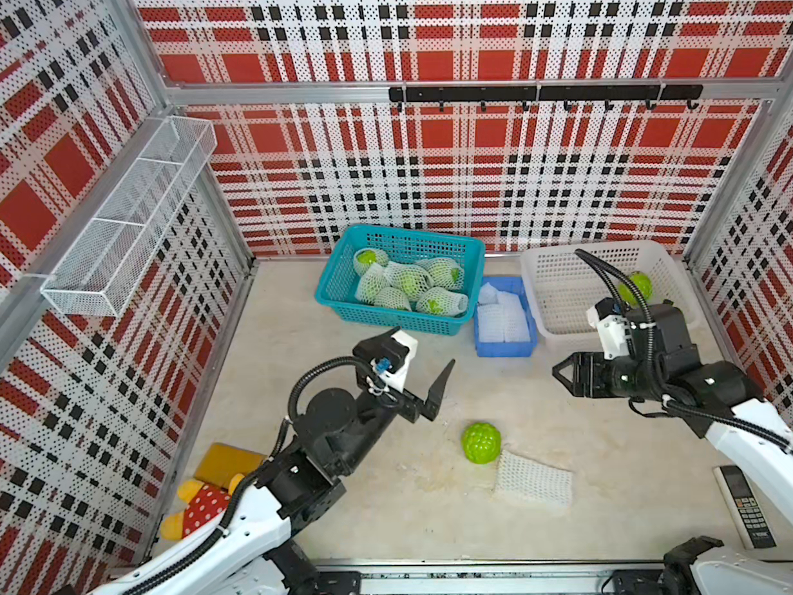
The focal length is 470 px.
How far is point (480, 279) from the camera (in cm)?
105.3
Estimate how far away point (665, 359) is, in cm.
57.3
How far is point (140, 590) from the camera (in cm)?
43.7
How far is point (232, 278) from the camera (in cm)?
123.7
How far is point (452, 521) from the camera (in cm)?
82.9
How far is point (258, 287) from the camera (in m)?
1.191
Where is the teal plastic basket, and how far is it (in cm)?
(337, 282), 110.2 cm
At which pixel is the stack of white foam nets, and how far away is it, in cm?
(501, 317), 105.8 cm
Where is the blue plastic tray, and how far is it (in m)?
(513, 284), 1.124 m
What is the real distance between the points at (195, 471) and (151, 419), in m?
0.134
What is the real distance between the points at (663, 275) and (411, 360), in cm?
74.6
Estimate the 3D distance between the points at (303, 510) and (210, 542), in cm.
9.5
